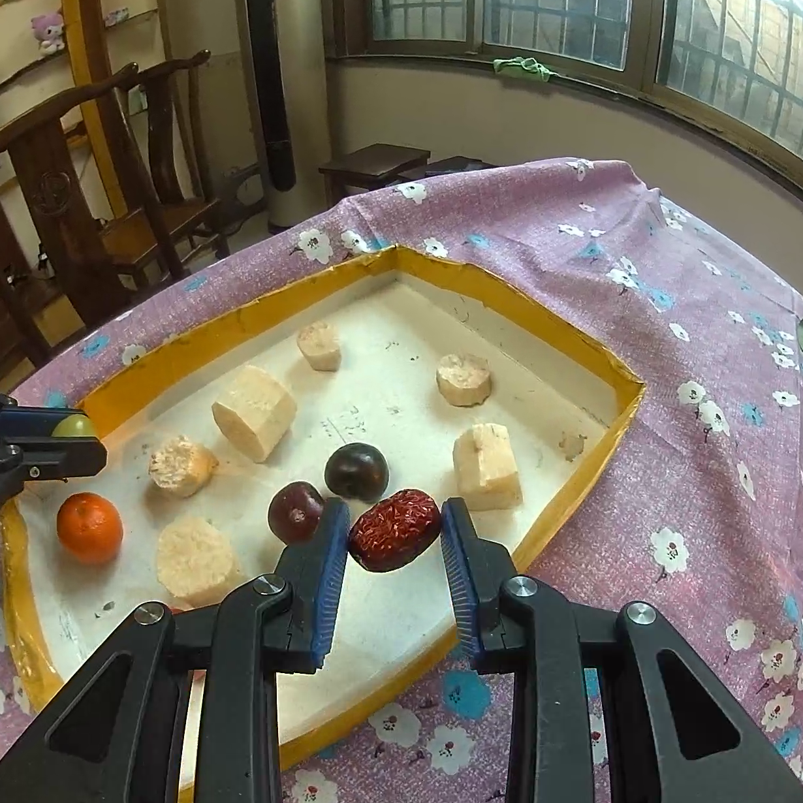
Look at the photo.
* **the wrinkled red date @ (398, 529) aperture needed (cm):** 2.0
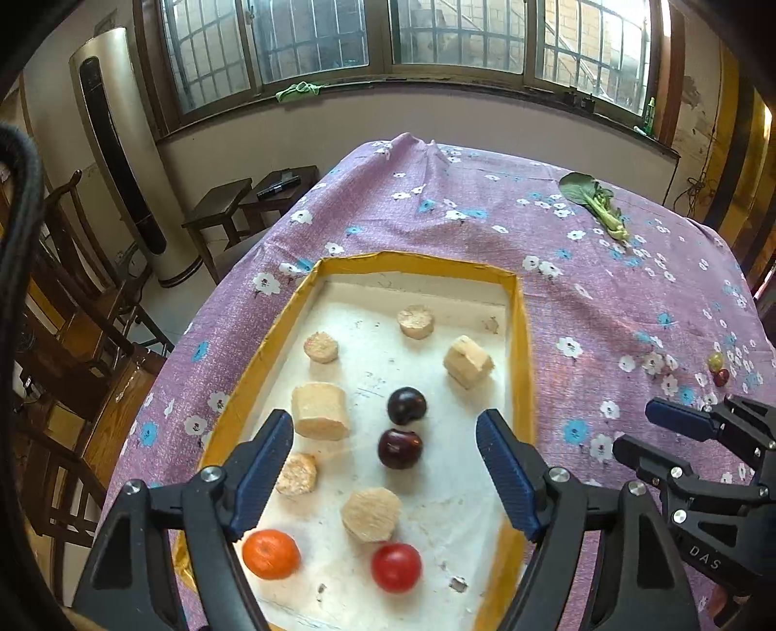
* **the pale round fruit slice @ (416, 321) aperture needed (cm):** 3.0
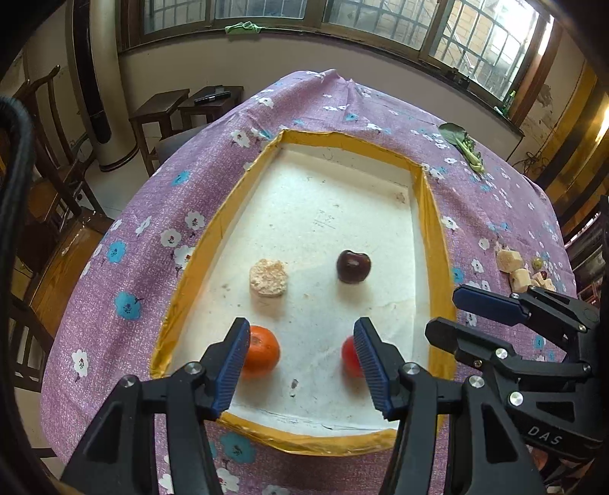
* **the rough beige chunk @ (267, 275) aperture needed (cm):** 2.9
